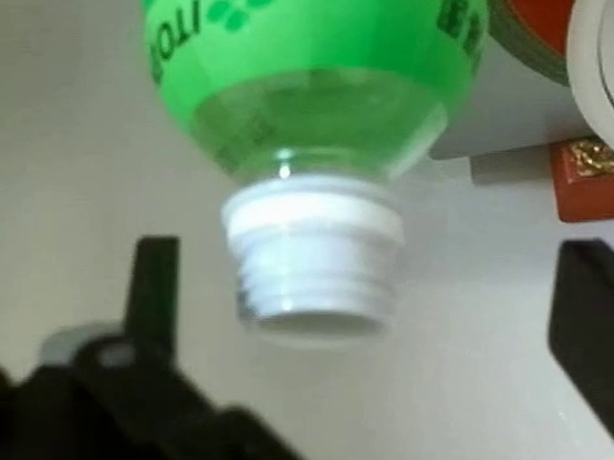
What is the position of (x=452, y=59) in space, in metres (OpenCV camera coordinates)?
(0.025, -0.030, 0.169)

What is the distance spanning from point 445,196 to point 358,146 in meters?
0.497

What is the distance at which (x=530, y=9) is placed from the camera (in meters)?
0.420

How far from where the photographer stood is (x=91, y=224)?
712 mm

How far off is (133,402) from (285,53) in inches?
2.80

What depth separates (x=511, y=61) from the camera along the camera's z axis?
0.498 m

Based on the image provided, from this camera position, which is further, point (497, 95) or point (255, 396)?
point (255, 396)

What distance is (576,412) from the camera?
602 millimetres

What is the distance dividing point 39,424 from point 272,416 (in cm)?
53.3

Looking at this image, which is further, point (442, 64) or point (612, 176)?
point (612, 176)

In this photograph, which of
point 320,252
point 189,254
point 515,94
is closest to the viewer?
point 320,252

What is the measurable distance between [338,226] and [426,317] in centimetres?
48.8

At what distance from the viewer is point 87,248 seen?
0.707 metres

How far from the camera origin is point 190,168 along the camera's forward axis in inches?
27.91

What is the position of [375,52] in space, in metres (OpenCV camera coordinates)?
(0.011, -0.030, 0.160)

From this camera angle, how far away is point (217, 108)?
168 millimetres

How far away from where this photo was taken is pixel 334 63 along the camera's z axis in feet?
0.522

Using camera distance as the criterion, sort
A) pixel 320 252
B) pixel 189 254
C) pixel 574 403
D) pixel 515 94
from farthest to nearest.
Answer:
pixel 189 254 → pixel 574 403 → pixel 515 94 → pixel 320 252

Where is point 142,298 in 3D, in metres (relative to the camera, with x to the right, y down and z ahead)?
(-0.024, 0.010, 0.139)

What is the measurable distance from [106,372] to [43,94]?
68.8 cm

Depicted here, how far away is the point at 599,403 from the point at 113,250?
0.575 m

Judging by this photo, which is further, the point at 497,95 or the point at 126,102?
the point at 126,102

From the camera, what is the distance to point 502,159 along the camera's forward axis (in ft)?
2.149
